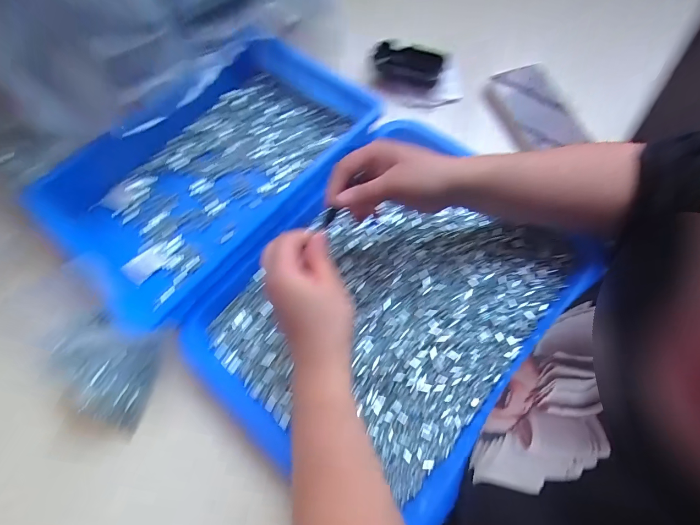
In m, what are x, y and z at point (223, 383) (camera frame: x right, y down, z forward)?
(-0.125, 0.119, 0.324)

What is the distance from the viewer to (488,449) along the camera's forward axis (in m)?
0.240

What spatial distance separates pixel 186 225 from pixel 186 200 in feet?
0.120

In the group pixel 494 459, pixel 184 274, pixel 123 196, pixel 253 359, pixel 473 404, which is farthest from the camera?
pixel 123 196

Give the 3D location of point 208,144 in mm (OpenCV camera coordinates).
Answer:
(-196, -164, 454)

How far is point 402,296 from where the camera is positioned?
0.341 m

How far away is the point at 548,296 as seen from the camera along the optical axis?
0.347 metres

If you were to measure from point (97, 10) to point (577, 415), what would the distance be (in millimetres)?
614

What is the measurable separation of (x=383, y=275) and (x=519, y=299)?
0.476ft

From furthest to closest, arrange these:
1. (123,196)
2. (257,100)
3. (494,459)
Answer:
(257,100), (123,196), (494,459)

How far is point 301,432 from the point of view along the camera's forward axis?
10.28 inches

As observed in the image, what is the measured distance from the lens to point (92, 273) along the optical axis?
37.6 centimetres

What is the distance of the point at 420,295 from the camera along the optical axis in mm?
340

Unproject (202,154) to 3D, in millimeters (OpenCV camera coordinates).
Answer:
(-202, -148, 449)

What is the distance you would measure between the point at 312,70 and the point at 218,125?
15.4cm

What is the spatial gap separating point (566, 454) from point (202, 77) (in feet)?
1.793

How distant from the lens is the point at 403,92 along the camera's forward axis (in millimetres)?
479

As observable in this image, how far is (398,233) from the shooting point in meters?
0.385

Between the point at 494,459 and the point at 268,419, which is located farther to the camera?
the point at 268,419

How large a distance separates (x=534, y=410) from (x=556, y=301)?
142 mm

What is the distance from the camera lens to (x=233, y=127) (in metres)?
0.463

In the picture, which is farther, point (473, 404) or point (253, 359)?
point (253, 359)
